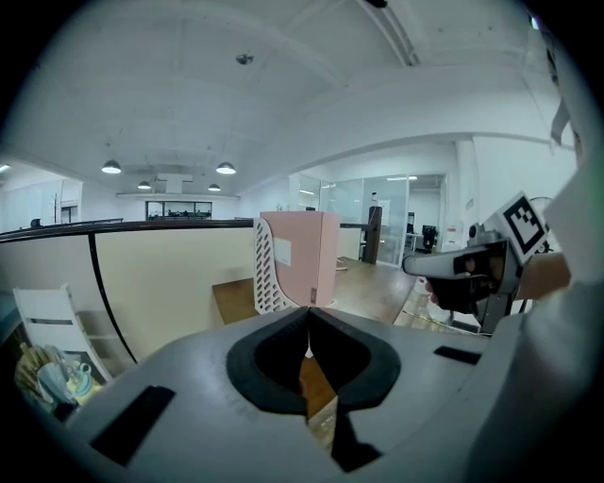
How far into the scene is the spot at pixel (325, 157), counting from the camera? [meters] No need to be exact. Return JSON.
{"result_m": 2.3}
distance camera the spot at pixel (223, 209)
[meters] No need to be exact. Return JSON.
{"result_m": 4.4}
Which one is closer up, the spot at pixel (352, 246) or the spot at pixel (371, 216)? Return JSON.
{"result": "spot at pixel (352, 246)"}
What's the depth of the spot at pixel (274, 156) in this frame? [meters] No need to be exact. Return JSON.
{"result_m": 3.4}
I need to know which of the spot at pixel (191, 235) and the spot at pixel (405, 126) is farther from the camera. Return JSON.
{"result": "spot at pixel (405, 126)"}
